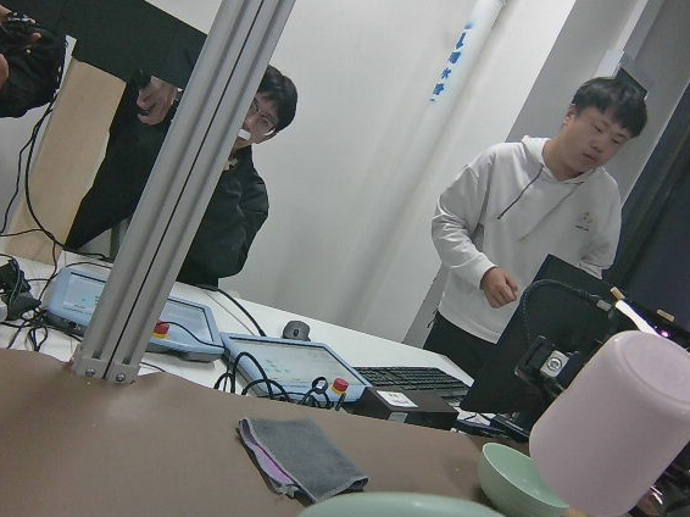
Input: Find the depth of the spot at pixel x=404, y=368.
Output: Maybe 147.7 centimetres.
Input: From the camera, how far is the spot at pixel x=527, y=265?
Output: Somewhere near 168.7 centimetres.
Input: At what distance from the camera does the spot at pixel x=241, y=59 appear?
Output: Its depth is about 57.1 centimetres.
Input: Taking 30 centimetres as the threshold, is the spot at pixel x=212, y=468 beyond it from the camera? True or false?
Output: True.
